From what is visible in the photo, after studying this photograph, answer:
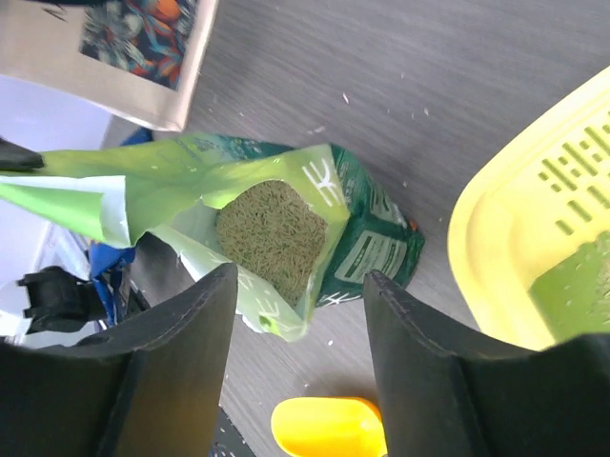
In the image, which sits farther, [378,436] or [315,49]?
[315,49]

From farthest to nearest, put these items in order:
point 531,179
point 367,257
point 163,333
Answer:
point 367,257 > point 531,179 > point 163,333

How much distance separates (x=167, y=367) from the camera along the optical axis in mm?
76

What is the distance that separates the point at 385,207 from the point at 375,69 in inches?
6.47

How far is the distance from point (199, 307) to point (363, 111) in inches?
13.60

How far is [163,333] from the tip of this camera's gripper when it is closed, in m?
0.075

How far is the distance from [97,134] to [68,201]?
652 mm

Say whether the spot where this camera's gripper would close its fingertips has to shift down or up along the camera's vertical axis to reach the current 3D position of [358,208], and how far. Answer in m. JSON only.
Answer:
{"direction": "up", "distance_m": 0.033}

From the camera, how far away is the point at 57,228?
2.596 ft

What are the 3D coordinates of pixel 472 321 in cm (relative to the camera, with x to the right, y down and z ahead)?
(14.7, 8.2, 32.8)

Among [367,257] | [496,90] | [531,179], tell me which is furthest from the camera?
[496,90]

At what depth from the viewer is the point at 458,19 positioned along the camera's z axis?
1.136 feet

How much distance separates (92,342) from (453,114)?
0.351m

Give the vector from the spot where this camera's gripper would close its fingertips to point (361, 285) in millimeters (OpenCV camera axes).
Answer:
(50, 31, 172)

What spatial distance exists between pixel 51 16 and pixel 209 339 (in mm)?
467

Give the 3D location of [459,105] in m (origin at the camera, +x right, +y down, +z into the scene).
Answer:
(0.142, -0.114, 0.343)

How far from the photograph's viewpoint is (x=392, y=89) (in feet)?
1.252

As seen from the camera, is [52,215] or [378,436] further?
[378,436]

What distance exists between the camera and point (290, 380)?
43.8 cm

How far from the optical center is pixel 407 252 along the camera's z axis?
1.129ft

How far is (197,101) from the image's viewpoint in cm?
55.2

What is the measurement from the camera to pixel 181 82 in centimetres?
54.4

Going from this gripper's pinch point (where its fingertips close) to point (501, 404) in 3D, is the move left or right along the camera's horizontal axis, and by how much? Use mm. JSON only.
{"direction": "right", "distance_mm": 30}

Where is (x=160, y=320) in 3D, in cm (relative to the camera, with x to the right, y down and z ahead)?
(-3.5, 2.2, 8.9)

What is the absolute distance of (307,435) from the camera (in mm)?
374

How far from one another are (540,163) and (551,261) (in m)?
0.061

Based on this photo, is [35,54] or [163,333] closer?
[163,333]
